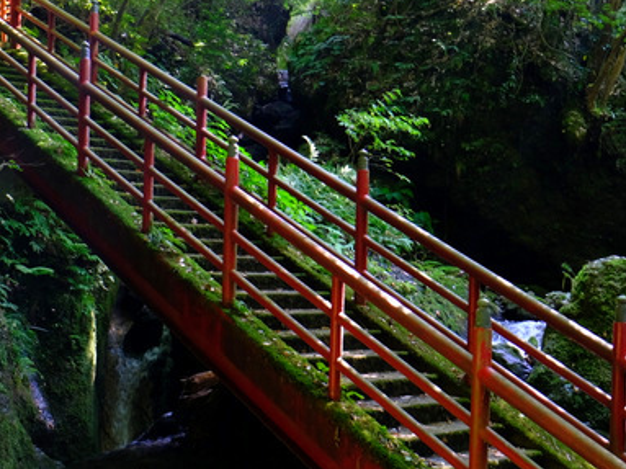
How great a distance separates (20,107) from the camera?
7844 millimetres

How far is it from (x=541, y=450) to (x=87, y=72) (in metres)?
4.85

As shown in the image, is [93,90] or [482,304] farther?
[93,90]

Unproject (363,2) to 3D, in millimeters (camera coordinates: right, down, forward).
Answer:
(863, -4015, 14511)

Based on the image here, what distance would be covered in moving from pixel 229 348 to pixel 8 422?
3.92m

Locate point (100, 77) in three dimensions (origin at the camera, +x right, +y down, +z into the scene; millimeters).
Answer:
(-3094, -2269, 11874)

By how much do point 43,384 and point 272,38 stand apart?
10841mm

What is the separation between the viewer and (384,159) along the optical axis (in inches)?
444

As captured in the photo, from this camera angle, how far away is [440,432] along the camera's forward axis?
15.0 ft

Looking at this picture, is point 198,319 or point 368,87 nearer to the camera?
point 198,319

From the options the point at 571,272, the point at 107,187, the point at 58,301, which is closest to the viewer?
the point at 107,187

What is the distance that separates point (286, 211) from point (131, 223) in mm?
2538

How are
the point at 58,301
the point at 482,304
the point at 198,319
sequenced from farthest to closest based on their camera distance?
the point at 58,301 → the point at 198,319 → the point at 482,304

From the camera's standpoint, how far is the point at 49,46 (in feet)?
29.4

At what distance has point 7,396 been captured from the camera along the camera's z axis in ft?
26.3

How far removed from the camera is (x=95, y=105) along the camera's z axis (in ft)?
30.3

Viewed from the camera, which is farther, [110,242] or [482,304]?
[110,242]

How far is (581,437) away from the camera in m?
3.19

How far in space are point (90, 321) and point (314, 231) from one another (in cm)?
286

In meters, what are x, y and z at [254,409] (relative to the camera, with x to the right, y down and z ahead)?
(-0.37, 1.08, 4.97)

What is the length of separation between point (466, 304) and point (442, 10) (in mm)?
9754

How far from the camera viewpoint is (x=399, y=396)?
4992 mm

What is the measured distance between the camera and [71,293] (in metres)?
9.28
